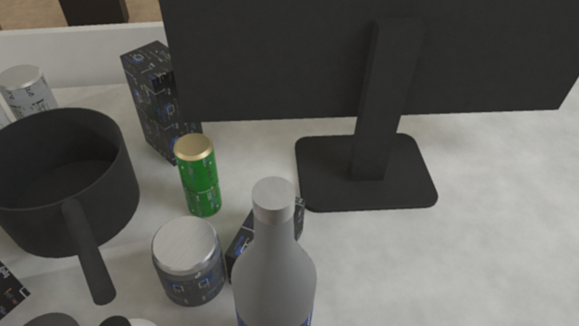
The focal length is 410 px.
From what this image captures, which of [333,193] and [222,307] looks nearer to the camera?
[222,307]

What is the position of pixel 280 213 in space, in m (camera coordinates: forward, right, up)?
(0.277, -0.006, -0.033)

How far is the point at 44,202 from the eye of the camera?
0.642 meters

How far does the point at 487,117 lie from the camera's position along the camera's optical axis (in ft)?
2.680

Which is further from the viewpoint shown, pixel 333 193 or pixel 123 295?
pixel 333 193

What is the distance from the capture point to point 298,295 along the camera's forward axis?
0.341 meters

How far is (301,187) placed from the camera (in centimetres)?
66.9

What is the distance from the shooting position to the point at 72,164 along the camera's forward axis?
0.700 meters

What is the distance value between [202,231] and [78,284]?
0.661ft

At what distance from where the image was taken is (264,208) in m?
0.274

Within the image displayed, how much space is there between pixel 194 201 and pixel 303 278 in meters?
0.304

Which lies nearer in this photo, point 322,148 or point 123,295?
point 123,295

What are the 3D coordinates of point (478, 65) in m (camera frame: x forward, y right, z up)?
(0.567, 0.255, 0.131)

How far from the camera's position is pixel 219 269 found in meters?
0.517

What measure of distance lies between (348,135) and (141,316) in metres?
0.451

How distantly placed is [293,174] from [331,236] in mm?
135

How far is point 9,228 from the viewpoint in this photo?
53.4cm
